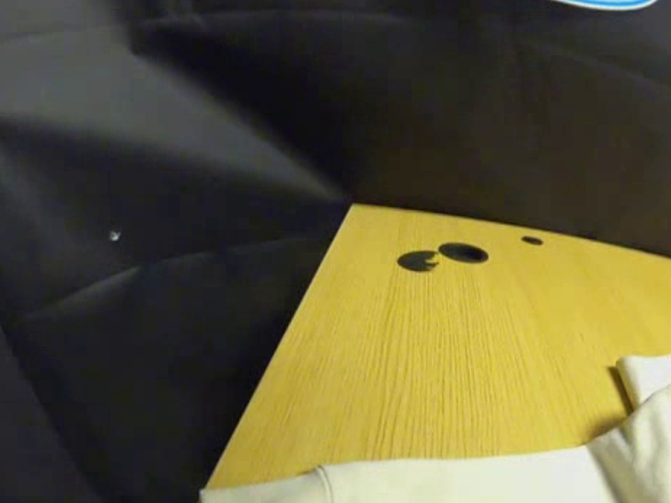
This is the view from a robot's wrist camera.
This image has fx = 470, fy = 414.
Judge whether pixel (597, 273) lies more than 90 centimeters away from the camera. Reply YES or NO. NO
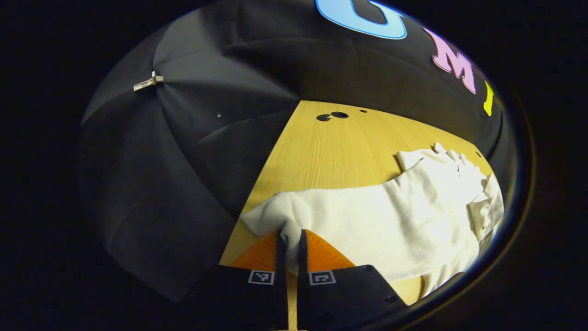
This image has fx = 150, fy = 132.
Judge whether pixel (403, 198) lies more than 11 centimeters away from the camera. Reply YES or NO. YES
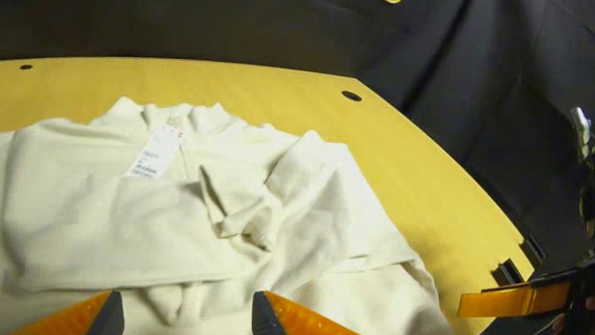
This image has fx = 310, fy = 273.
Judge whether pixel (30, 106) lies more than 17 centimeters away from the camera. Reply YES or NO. YES
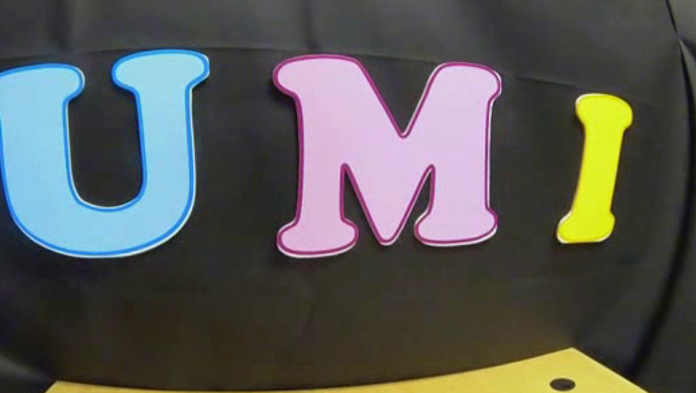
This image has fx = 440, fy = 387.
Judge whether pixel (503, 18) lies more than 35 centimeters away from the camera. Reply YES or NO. YES
